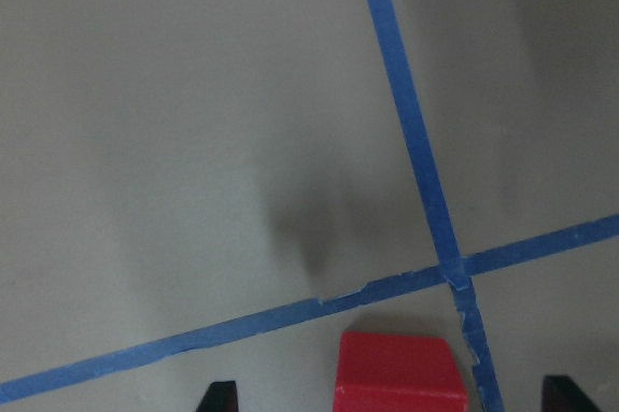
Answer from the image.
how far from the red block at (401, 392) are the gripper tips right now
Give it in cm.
0.7 cm
